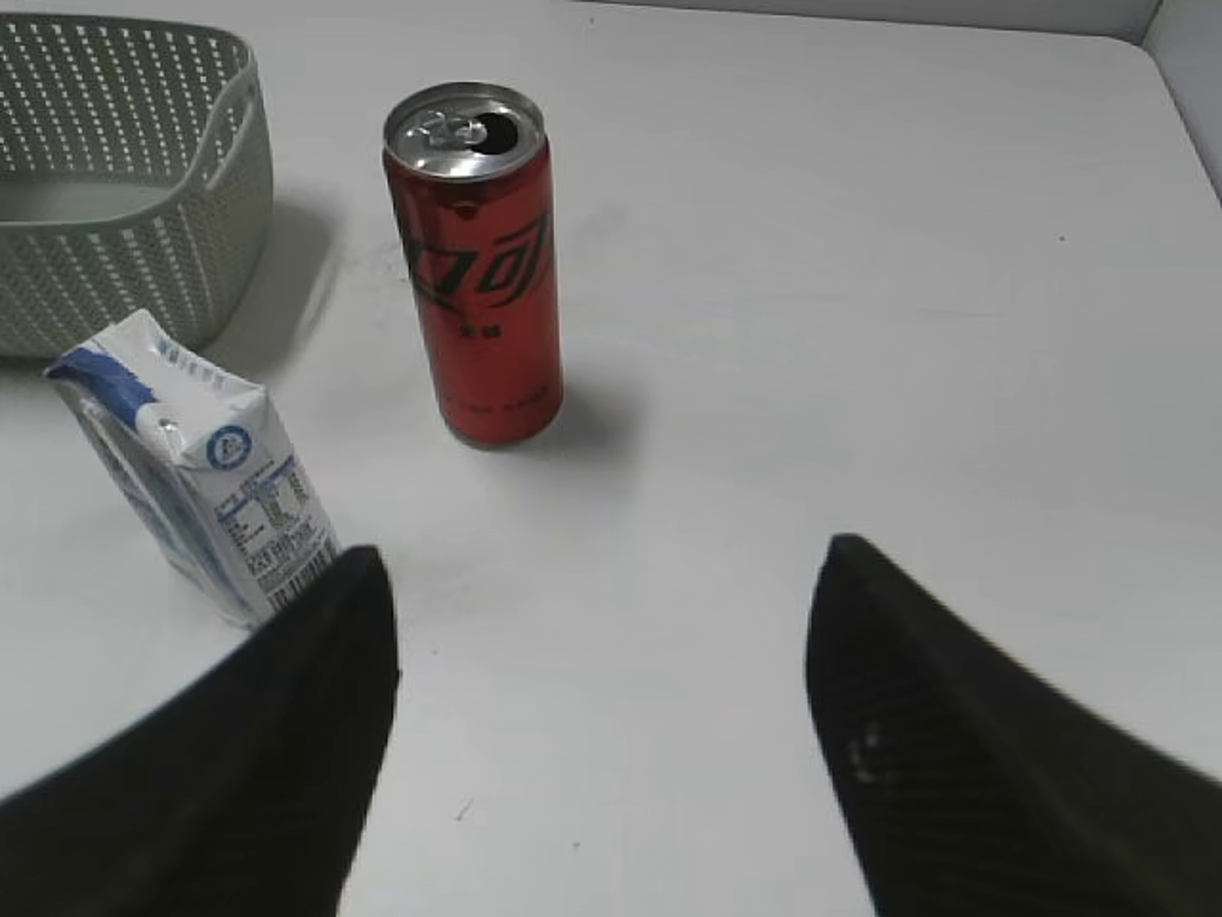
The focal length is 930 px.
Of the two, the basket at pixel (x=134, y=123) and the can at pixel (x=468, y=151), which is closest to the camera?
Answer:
the can
